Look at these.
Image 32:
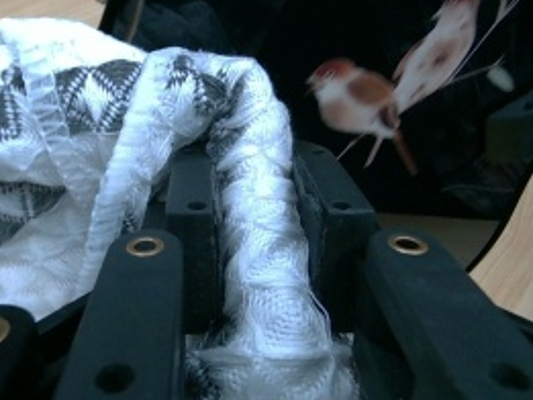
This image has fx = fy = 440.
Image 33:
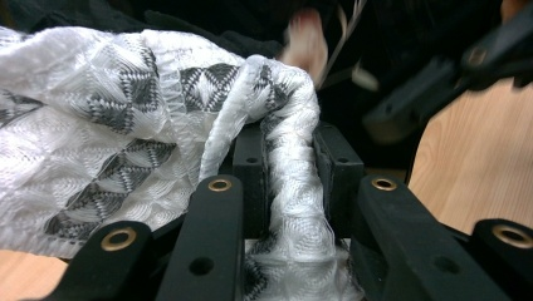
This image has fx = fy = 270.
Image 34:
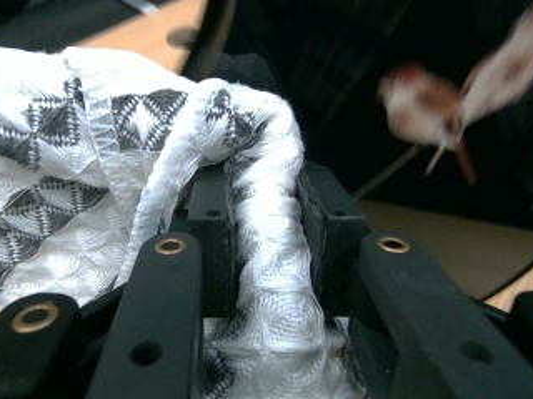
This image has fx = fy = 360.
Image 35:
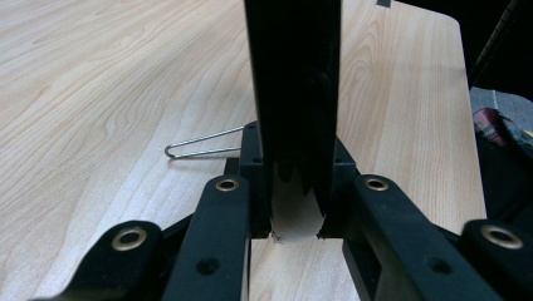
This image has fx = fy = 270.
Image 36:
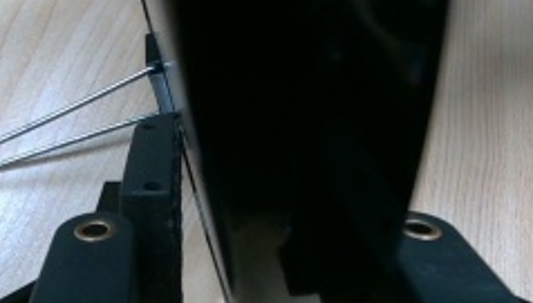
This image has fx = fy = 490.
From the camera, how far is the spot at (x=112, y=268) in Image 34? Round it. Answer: 10 cm.
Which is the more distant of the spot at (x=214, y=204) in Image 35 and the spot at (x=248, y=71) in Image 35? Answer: I'd go with the spot at (x=248, y=71) in Image 35.
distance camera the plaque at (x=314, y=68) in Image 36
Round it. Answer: Roughly 5 cm from the viewpoint.
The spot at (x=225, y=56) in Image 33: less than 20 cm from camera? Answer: Yep.
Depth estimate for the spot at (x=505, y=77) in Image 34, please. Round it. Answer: Its depth is about 11 cm.
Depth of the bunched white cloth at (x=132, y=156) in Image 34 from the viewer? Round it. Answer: About 9 cm.
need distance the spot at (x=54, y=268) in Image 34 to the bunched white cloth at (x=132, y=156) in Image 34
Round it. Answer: Estimated: 4 cm.
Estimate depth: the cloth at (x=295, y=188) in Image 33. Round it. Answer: It's 9 cm away.
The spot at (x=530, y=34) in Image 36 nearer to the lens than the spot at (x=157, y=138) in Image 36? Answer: Nope.
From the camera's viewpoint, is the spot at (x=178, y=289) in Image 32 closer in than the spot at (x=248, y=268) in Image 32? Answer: Yep.
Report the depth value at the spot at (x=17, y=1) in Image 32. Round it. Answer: Roughly 40 cm from the viewpoint.
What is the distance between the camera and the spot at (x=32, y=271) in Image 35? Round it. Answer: Somewhere near 14 cm.
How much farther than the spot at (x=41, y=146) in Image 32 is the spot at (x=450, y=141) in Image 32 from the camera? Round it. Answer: It's 7 cm farther away.
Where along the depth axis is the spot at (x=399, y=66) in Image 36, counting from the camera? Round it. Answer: Somewhere near 5 cm.
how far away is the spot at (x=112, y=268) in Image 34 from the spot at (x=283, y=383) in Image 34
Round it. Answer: 6 cm
